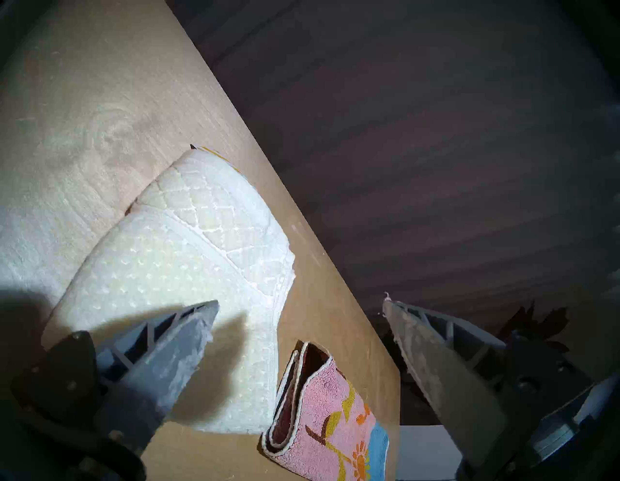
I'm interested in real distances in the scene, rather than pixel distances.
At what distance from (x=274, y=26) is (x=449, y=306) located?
1.481m

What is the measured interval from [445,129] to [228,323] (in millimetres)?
855

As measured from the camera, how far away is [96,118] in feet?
0.493

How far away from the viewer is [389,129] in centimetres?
75.7

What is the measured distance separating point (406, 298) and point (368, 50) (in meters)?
1.141

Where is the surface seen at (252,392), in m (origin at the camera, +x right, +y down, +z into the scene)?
(-0.036, 0.104, 0.151)

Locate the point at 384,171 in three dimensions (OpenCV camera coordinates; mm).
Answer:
(292, -248, 852)

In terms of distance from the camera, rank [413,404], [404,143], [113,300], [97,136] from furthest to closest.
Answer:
[413,404] > [404,143] > [97,136] > [113,300]

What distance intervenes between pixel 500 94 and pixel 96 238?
975mm

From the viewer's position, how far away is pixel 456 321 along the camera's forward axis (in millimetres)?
75

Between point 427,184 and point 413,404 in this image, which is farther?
point 413,404

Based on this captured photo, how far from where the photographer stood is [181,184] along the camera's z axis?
165mm

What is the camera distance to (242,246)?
0.627ft

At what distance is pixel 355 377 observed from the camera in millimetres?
443

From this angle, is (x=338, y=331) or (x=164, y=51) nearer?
(x=164, y=51)

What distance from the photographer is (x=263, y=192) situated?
32.6 centimetres

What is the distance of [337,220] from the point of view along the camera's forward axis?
3.423ft

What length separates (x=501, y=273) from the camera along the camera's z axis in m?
1.010

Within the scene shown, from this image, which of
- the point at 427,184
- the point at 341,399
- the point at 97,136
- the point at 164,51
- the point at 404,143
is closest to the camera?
the point at 97,136

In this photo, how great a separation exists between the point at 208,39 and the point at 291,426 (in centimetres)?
102.0

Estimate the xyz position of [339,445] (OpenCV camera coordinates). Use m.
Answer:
(0.047, 0.289, 0.289)

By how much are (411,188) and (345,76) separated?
0.455 metres

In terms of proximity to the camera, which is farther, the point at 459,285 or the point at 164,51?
the point at 459,285
